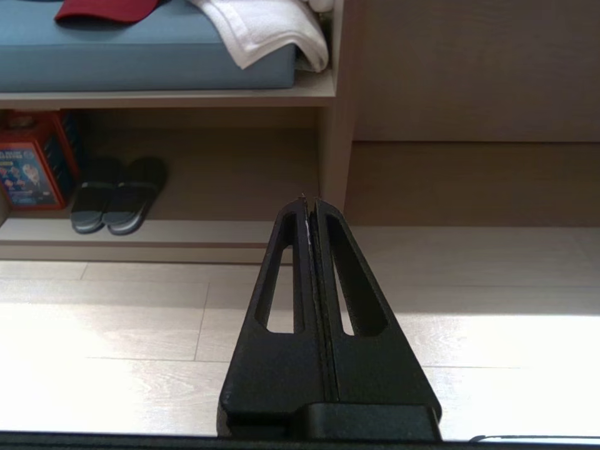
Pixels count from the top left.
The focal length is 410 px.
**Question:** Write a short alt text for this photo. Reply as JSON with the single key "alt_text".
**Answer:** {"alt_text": "A black gripper points toward a wooden bench with a blue cushion on top and items stored on the shelf below."}

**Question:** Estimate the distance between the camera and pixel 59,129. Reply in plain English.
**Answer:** That's 95.9 cm.

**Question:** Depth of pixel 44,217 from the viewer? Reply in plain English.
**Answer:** The camera is 95.9 cm from pixel 44,217.

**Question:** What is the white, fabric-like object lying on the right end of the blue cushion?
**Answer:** It looks like a folded white towel or cloth.

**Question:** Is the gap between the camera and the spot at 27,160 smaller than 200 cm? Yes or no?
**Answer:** yes

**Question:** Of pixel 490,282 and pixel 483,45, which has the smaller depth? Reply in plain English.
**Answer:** Going with pixel 490,282.

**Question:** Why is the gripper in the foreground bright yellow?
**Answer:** The gripper in the foreground is actually black, not bright yellow.

